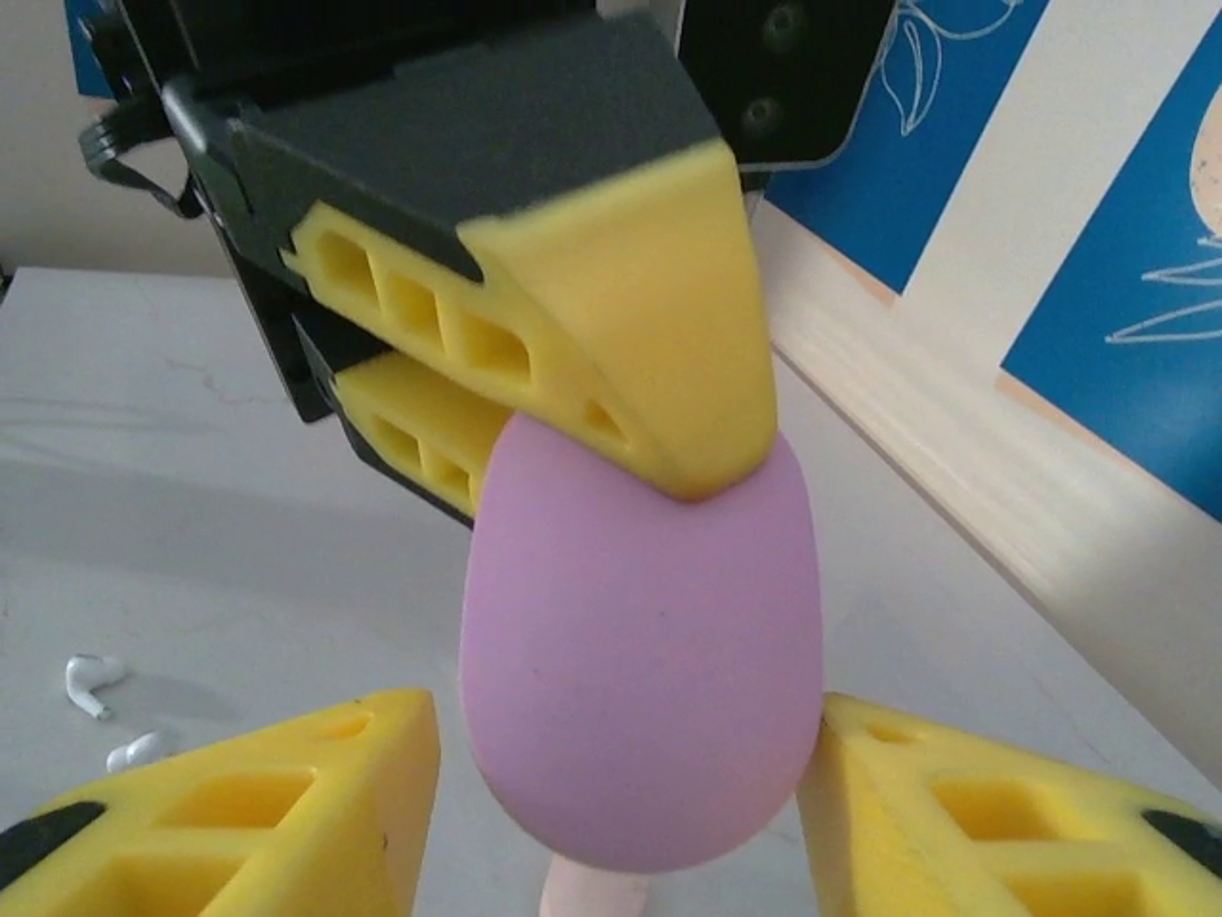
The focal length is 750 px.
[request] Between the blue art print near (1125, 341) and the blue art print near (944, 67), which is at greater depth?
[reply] the blue art print near (944, 67)
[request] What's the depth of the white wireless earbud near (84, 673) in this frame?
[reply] around 33.7 cm
